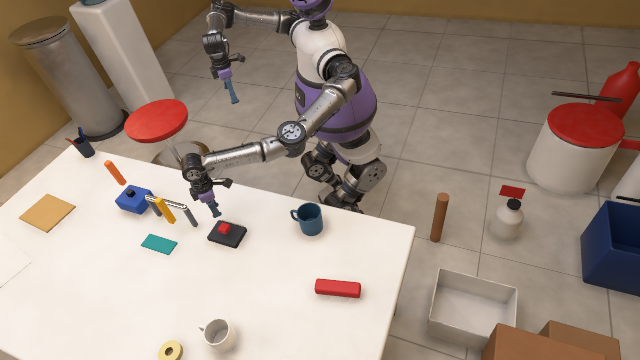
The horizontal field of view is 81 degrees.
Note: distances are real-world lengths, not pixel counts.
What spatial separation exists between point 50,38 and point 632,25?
471.7cm

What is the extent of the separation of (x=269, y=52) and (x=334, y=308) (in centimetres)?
320.0

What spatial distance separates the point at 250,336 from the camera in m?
1.184

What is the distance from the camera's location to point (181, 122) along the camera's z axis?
234.7cm

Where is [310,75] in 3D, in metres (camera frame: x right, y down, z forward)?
(-0.038, -0.422, 1.527)

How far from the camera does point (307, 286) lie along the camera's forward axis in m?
1.275

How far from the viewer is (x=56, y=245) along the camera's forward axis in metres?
1.518

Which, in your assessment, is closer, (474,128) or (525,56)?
(474,128)

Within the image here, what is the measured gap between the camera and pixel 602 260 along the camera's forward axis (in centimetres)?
176.2

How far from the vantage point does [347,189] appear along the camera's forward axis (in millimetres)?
1915

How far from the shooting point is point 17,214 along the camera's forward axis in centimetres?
166.1

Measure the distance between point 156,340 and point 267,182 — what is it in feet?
5.007

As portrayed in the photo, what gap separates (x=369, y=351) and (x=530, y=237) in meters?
1.463

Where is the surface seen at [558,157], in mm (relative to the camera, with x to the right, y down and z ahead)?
(1357, -128, 2153)

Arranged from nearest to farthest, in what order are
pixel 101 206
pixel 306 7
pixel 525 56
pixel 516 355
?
pixel 306 7, pixel 516 355, pixel 101 206, pixel 525 56

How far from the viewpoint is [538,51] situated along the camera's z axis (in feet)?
10.924

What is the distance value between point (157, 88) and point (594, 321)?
3.388 metres

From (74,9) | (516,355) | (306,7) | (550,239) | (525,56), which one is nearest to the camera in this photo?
(306,7)

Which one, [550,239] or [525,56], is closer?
[550,239]

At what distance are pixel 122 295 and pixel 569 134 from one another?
89.88 inches

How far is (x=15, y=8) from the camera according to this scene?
9.388 feet

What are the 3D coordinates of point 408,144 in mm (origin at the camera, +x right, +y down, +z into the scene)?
(640, -257, 2737)
